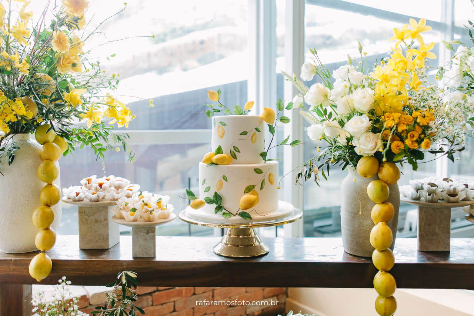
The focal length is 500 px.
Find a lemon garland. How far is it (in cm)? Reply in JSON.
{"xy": [46, 199], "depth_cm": 124.9}
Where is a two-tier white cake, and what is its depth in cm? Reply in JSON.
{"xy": [239, 173], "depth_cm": 127.5}
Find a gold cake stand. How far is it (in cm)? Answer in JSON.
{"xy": [243, 235], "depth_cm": 132.9}
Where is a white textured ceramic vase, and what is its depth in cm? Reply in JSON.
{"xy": [361, 213], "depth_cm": 124.1}
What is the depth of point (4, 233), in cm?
128.5
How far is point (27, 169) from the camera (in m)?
1.27
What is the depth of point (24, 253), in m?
1.31
